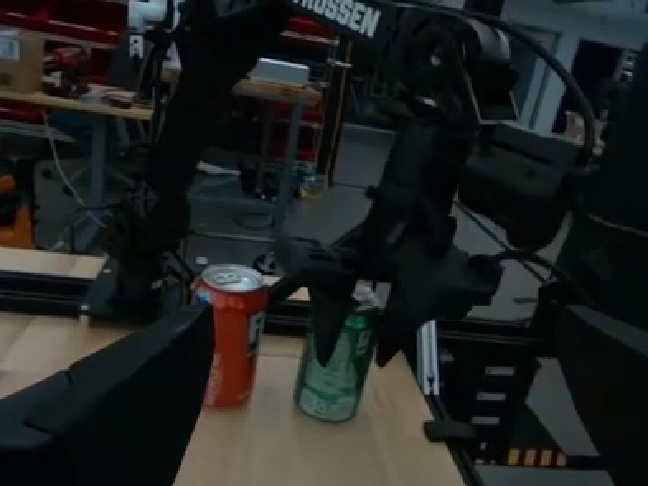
Prompt: Compared with the green can seen at x=330, y=383, which side is the red can seen at x=231, y=285 on in the image, left or right?
Response: Left.

Prompt: To place the red can seen at x=231, y=285 at the green can seen at x=330, y=383, would a person move it down or up in the picture?
Response: Down.

